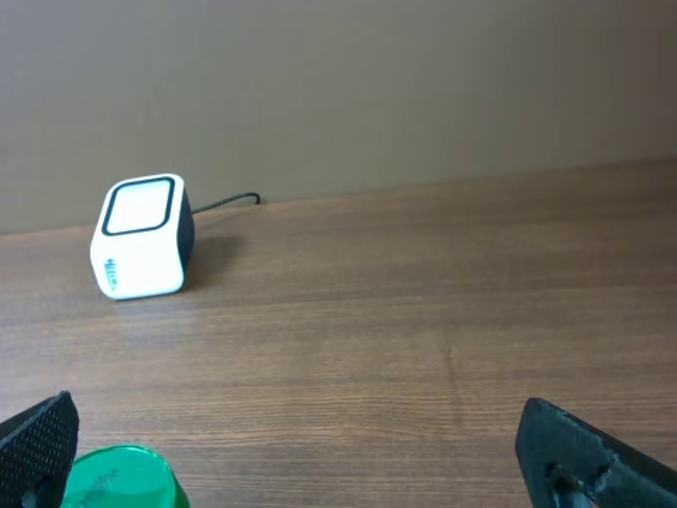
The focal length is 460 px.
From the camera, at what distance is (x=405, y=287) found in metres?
0.42

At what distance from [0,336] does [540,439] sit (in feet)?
1.63

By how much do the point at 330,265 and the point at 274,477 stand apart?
23.2 centimetres

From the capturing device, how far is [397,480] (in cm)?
26.3

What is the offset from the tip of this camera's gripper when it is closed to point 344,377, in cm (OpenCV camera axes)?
(1.3, 5.5, 23.9)

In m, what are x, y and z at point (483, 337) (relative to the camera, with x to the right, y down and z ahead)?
(0.108, 0.063, 0.356)

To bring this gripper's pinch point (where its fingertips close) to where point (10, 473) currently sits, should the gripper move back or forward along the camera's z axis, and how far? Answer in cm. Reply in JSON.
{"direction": "back", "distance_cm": 2.6}

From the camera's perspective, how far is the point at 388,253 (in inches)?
18.69

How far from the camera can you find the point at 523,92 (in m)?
0.56

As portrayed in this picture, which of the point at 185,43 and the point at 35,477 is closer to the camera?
the point at 35,477

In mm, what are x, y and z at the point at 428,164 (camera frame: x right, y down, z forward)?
(114, -116, 603)

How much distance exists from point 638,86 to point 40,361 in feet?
2.29

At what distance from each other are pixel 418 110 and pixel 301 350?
34.9 cm

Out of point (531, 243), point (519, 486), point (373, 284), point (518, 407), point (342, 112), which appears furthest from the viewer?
point (342, 112)

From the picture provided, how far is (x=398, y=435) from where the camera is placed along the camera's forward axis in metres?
0.29

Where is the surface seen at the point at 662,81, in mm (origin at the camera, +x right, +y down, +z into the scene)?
(371, -200, 558)

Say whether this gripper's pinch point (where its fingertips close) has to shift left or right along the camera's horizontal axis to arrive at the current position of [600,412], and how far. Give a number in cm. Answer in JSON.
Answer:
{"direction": "right", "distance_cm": 16.7}

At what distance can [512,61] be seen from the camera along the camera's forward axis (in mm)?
543

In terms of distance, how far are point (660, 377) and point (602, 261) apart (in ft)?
0.46

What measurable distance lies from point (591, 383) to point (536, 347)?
0.137ft

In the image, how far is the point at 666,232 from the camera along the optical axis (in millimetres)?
456

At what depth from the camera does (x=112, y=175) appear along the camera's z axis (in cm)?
60.2

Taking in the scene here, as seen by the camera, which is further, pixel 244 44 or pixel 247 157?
pixel 247 157

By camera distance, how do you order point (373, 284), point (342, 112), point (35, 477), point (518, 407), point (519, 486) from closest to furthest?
point (35, 477)
point (519, 486)
point (518, 407)
point (373, 284)
point (342, 112)

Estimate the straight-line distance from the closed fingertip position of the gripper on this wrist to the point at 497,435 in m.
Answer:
0.23

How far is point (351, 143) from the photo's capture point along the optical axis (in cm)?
58.7

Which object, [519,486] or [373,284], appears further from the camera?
[373,284]
